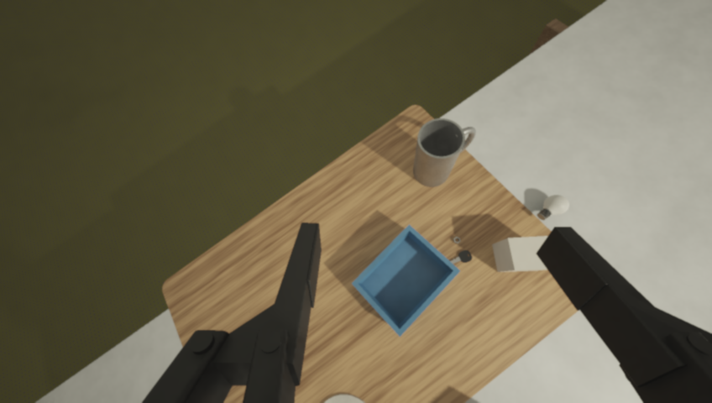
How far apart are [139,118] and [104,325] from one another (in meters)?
1.307

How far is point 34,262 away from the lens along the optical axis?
1.528 meters

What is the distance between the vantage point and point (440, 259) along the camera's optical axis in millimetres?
376

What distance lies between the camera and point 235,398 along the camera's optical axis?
0.403m

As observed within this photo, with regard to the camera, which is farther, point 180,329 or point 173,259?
point 173,259

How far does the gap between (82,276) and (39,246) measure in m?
0.432

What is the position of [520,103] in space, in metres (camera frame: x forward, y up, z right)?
(0.484, 0.187, 0.313)

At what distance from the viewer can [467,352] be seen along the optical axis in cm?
37.5

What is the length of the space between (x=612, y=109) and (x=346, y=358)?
0.629m

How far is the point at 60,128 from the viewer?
72.85 inches

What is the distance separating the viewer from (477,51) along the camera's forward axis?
4.925 feet

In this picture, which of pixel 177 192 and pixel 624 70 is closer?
pixel 624 70

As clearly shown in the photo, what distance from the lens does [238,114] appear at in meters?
1.634

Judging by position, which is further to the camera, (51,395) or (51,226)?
(51,226)

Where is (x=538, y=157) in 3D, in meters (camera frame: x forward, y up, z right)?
(0.448, 0.078, 0.322)

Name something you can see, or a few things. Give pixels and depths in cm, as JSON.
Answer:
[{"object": "bulb", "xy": [553, 206], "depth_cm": 39.2}, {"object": "mug", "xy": [439, 143], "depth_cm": 43.1}, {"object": "tray", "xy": [405, 279], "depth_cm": 41.5}, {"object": "block", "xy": [519, 254], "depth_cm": 34.7}, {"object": "key", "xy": [463, 257], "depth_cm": 41.2}]

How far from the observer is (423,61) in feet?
5.047

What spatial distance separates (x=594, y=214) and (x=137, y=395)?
0.814 m
